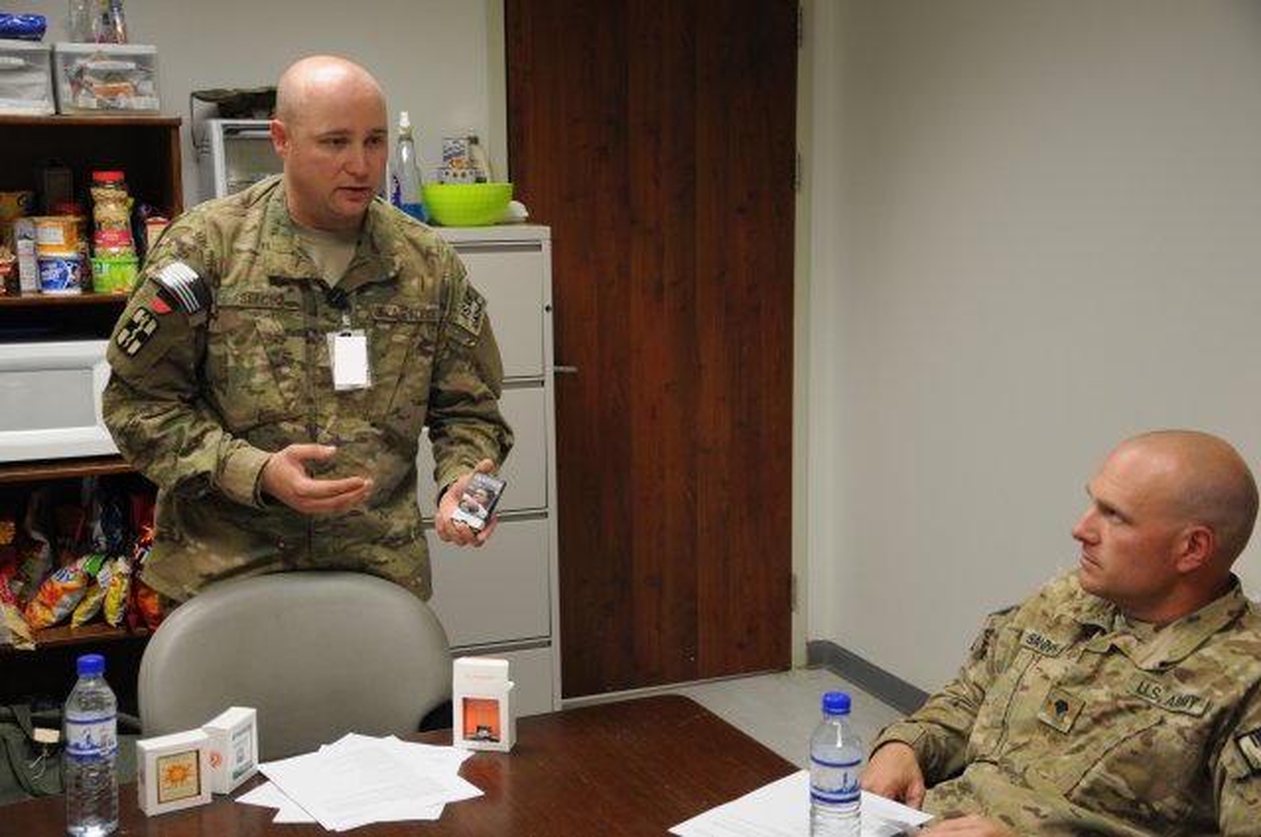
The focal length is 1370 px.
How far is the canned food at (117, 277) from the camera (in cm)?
350.8
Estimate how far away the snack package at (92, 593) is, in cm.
355.1
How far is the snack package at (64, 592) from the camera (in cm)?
352.7
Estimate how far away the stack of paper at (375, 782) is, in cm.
185.9
